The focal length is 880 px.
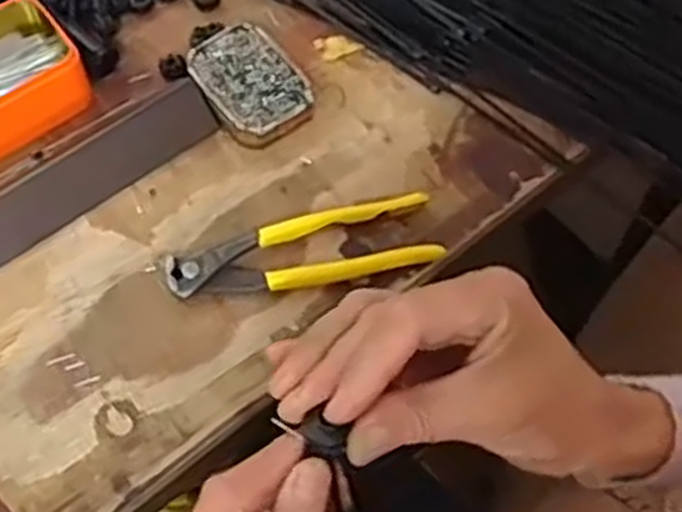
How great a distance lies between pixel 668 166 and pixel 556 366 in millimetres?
284

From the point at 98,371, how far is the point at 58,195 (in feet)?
0.41

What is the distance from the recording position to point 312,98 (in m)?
0.60

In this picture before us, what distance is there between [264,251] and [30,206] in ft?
0.51

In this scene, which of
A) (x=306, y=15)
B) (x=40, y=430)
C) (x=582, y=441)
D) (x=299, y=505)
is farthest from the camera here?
(x=306, y=15)

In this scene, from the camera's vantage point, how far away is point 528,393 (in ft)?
1.10

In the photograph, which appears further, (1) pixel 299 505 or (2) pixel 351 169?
(2) pixel 351 169

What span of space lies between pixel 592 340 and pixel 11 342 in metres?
0.54

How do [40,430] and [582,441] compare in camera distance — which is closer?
[582,441]

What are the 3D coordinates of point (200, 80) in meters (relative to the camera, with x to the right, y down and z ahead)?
(-0.094, -0.117, 0.585)

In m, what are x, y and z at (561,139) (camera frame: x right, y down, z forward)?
(0.144, -0.077, 0.585)

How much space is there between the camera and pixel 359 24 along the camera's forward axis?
24.66 inches

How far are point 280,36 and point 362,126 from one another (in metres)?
0.10

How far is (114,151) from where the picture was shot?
0.58 metres

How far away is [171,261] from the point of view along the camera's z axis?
53.4 cm

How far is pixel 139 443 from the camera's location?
0.50 m

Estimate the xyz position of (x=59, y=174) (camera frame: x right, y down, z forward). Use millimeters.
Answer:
(-184, -53, 570)

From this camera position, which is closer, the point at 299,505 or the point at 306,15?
the point at 299,505

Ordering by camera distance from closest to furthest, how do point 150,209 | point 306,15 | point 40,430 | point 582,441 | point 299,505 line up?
point 299,505, point 582,441, point 40,430, point 150,209, point 306,15

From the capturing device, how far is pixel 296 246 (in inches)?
21.75

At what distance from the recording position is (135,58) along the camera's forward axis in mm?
619

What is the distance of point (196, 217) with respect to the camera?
56.1 centimetres

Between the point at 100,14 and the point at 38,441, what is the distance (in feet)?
0.99
